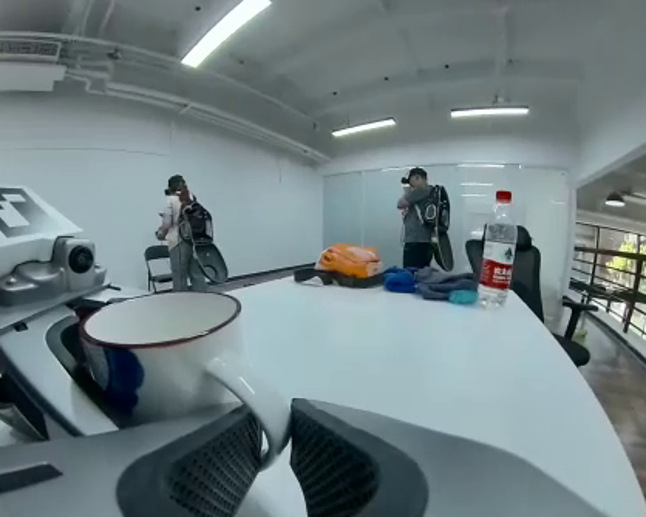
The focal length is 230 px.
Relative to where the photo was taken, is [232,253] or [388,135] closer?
[232,253]

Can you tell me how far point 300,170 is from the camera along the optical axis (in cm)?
541.3

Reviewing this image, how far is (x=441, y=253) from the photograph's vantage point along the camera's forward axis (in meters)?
2.381

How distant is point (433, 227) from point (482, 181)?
114.54 inches

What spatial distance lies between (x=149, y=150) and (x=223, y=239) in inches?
75.96

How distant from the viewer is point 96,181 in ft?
7.137

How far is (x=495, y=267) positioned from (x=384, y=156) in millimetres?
5323

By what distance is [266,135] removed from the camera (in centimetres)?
407.1

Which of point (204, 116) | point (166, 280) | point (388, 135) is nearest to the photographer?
point (166, 280)

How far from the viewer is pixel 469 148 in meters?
4.232

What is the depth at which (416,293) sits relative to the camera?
1.725 feet

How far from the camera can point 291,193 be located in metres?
5.210

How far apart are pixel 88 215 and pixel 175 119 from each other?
199.9cm

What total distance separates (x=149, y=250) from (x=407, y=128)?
17.703 ft

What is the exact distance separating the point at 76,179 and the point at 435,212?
4.302 m

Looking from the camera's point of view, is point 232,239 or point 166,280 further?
point 232,239

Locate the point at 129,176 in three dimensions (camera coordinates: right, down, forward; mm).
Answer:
(-2664, -1253, 2541)

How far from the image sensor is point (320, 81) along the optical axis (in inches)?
152.20

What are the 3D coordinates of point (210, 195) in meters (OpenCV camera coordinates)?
(-1.877, -1.129, 3.656)

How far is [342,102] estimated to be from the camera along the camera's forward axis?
4370 mm

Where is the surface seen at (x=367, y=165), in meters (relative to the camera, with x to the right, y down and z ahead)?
(1.047, -2.136, 5.338)

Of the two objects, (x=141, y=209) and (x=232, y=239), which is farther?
(x=232, y=239)

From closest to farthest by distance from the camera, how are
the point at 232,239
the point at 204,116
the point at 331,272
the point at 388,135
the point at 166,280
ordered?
the point at 331,272 < the point at 166,280 < the point at 204,116 < the point at 232,239 < the point at 388,135
